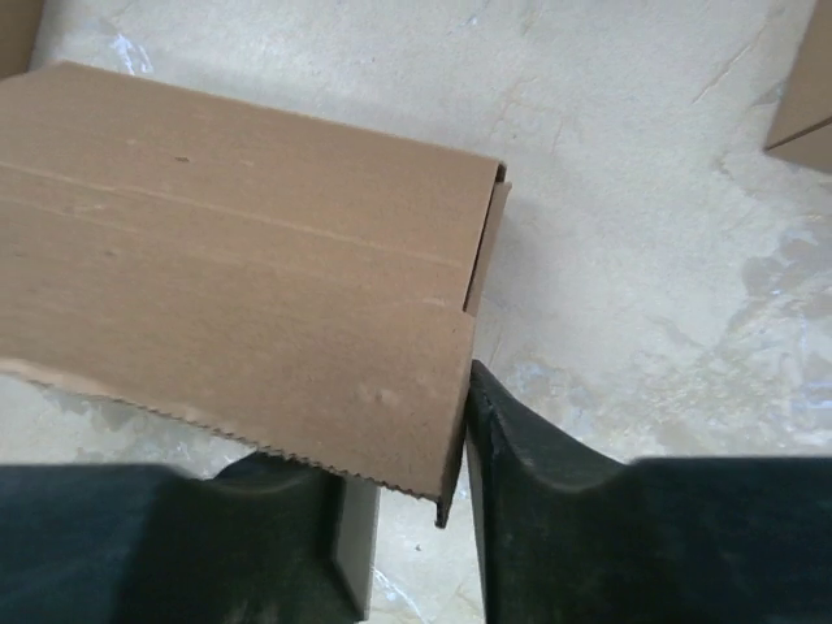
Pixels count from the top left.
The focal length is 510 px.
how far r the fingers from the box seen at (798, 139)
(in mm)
My estimate: 183 mm.
